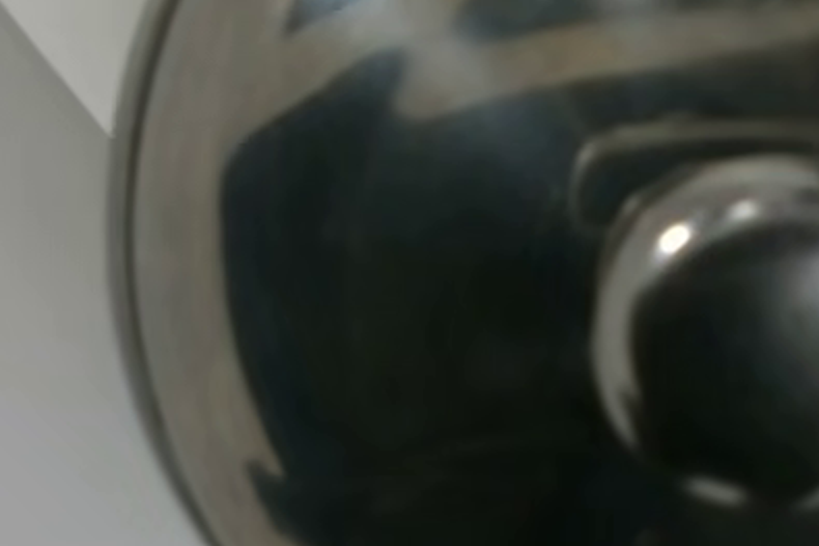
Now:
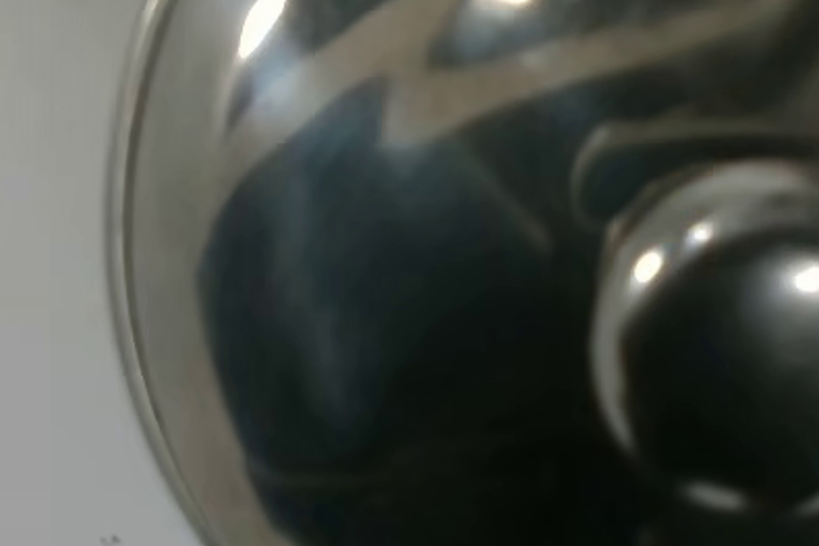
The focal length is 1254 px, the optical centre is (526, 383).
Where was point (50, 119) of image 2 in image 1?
out of view
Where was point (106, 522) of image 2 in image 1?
out of view
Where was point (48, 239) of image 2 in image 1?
out of view
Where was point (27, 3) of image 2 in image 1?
out of view
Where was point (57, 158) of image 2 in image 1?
out of view
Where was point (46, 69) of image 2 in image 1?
out of view
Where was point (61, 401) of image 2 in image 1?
out of view
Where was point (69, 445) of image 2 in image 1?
out of view
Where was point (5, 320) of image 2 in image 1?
out of view
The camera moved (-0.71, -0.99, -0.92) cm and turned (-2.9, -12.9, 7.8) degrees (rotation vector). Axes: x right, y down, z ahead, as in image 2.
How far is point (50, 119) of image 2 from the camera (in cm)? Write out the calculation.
Same point in image 1: out of view, so can't triangulate
Depth ~ 33.9 cm
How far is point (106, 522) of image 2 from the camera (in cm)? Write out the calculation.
Same point in image 1: out of view, so can't triangulate
Depth ~ 32.9 cm
